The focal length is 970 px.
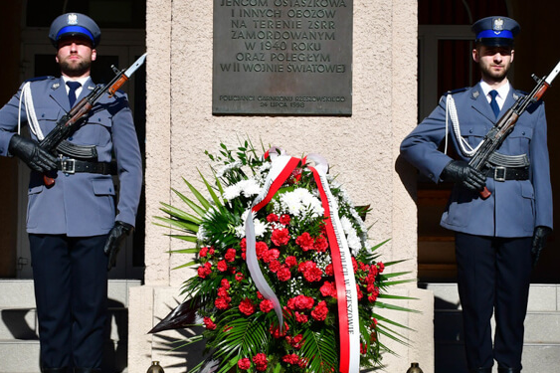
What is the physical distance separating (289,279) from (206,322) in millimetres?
465

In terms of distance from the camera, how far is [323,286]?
4.59 m

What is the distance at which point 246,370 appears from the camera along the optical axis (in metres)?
4.52

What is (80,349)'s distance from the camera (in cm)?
541

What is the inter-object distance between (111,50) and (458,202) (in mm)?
4494

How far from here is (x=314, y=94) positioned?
19.1 ft

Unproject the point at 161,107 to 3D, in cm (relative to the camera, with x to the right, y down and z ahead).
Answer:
(-71, -47, 582)

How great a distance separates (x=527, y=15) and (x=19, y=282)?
17.4ft

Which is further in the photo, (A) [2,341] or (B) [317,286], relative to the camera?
(A) [2,341]

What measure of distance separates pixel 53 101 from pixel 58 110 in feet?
0.24

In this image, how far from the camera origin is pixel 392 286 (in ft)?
18.7

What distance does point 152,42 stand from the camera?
5.82m

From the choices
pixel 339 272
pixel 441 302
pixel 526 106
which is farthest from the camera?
pixel 441 302

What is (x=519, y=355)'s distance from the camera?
18.1ft

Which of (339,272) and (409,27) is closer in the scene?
(339,272)

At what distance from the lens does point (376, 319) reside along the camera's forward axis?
515 cm

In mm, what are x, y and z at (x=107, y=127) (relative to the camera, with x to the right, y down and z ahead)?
(-993, -338, 5587)

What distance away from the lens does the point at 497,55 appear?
5.64 metres

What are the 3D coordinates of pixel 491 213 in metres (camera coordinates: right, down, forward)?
(1.20, 0.15, 5.48)

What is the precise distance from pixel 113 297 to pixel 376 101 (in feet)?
7.79

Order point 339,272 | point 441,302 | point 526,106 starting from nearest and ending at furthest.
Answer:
point 339,272 < point 526,106 < point 441,302

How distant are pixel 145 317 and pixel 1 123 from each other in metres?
1.39

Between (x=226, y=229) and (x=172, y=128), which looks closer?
(x=226, y=229)
